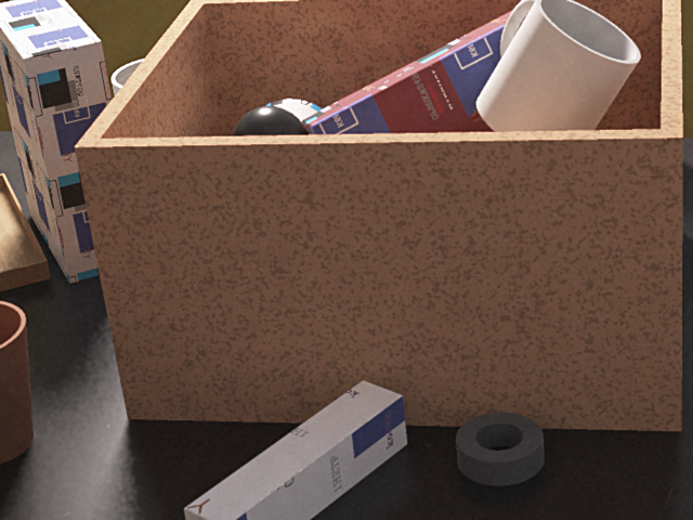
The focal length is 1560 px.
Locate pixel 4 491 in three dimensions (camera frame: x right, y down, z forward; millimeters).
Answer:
(-238, 161, 1085)

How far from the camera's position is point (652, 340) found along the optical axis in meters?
1.040

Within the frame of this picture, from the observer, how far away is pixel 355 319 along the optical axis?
1074 mm

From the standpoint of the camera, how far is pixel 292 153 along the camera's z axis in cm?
102.1

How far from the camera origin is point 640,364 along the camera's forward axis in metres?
1.050

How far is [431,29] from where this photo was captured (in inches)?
49.90

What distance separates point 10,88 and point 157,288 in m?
0.370

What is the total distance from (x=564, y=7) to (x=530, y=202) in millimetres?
175

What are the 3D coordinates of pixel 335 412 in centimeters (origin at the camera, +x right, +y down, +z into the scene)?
(-0.8, 10.3, 105.7)

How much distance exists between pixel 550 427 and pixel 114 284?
32.2 cm

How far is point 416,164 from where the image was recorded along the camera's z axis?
1.009 meters

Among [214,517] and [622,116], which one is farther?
[622,116]

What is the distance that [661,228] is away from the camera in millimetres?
999

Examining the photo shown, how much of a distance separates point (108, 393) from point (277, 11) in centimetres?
34.5

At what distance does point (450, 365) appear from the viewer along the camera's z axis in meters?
1.078

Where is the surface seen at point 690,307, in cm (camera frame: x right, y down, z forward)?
(26.8, 3.7, 121.4)

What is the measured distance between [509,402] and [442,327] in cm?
7.4

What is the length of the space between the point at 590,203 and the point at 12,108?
0.614 meters

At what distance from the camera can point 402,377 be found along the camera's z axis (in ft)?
3.576
